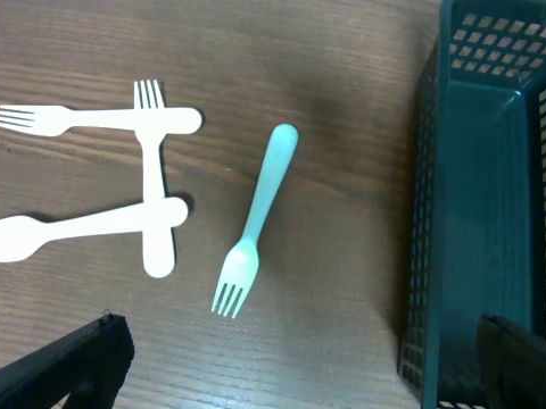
Query: If someone meant to list the teal fork seen at x=240, y=268 and the white plastic fork seen at x=35, y=119 from right to left but mistakenly went left to right, which would they name first, the teal fork seen at x=240, y=268 or the white plastic fork seen at x=35, y=119?
Result: The white plastic fork
Query: Could the gripper sweep through the whole left half of the photo and hit the white plastic fork seen at x=35, y=119?
Result: Yes
